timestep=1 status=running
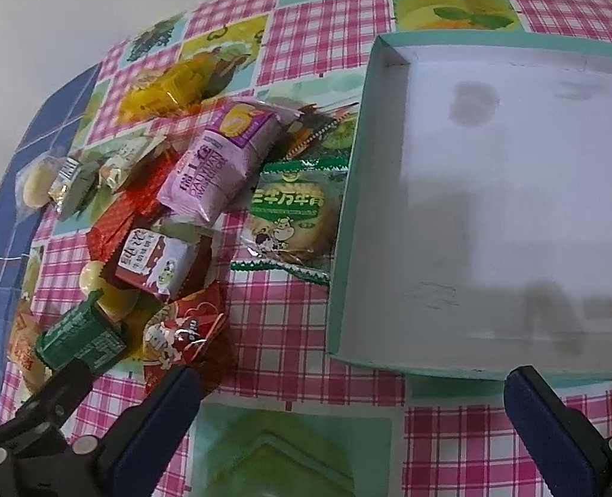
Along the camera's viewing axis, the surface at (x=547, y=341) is 149 mm out.
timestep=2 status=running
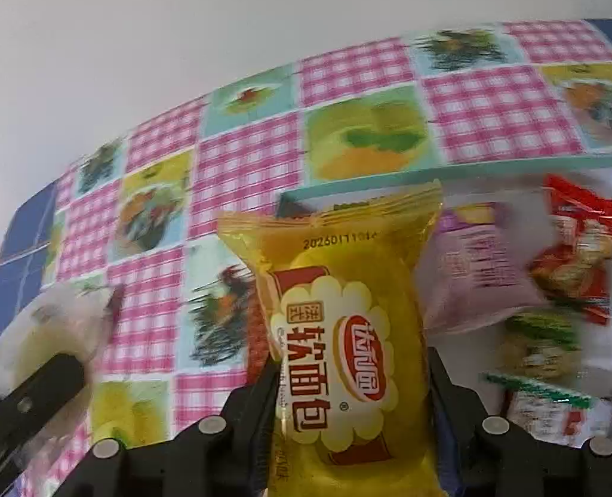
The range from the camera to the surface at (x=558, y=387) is 145 mm.
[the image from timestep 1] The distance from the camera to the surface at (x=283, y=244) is 203 mm.
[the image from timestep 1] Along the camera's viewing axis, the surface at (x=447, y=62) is 241 mm out.
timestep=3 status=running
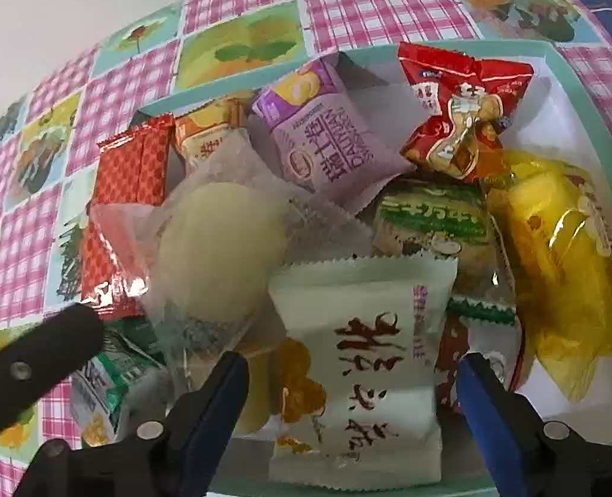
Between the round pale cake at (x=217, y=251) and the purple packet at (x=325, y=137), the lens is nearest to the round pale cake.
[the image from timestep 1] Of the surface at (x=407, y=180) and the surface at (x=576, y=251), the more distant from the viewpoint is the surface at (x=407, y=180).
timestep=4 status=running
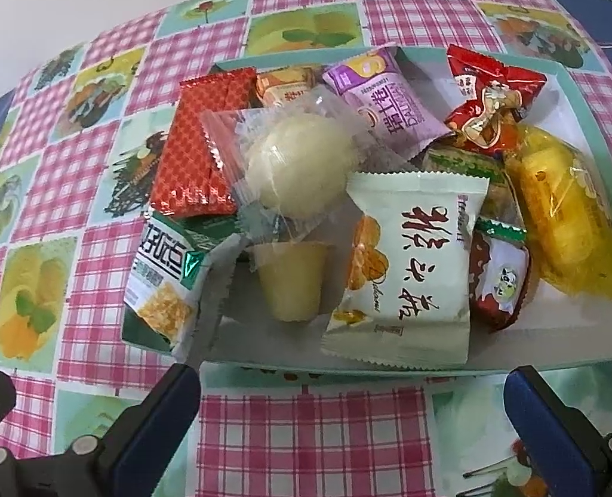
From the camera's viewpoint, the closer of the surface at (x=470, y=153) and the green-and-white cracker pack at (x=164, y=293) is the green-and-white cracker pack at (x=164, y=293).
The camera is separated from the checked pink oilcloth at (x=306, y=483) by 156 mm.
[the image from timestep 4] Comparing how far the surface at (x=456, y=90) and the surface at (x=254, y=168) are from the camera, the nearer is the surface at (x=254, y=168).
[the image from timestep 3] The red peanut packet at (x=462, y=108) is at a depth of 146 mm.
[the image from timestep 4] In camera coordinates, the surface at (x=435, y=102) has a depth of 250 mm.
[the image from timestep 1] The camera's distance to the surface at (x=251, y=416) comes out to 188 mm.
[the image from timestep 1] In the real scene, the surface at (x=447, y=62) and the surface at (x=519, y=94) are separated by 62 mm, point to point.
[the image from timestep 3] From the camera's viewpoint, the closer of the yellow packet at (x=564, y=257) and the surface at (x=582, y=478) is the surface at (x=582, y=478).
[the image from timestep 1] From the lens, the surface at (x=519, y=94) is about 210 mm away.
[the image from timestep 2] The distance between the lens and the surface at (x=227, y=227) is 130 mm.
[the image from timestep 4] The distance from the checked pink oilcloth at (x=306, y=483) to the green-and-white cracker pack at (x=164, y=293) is 117 mm.
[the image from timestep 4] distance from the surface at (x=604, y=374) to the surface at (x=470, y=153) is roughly 155 mm
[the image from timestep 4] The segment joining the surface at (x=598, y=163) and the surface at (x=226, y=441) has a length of 293 mm.
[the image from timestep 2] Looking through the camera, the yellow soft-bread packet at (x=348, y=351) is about 87 mm away.
